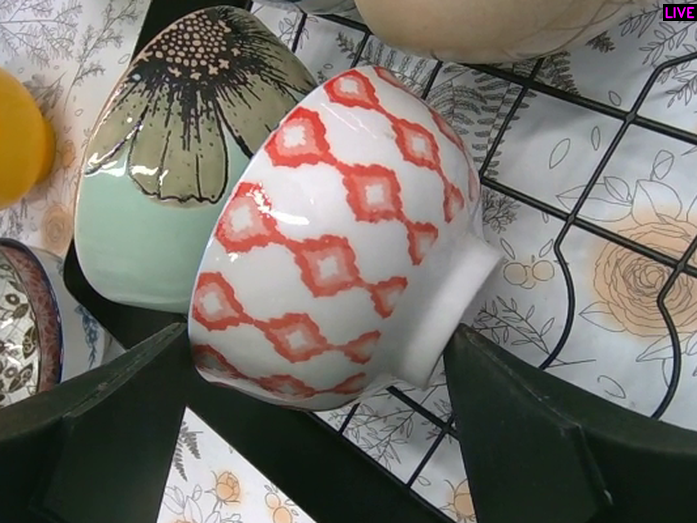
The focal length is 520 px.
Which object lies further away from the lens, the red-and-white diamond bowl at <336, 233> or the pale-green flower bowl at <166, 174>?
pale-green flower bowl
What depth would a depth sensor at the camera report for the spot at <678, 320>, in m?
0.185
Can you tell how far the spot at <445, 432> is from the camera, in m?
0.196
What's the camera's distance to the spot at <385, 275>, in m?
0.122
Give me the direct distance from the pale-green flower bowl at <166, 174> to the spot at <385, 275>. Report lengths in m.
0.071
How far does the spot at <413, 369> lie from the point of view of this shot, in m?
0.139
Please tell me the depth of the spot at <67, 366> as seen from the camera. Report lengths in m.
0.269
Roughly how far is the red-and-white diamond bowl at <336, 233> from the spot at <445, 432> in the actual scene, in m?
0.113
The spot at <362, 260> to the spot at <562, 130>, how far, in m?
0.125
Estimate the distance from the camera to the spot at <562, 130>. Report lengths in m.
0.202
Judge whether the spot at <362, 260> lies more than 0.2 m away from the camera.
No
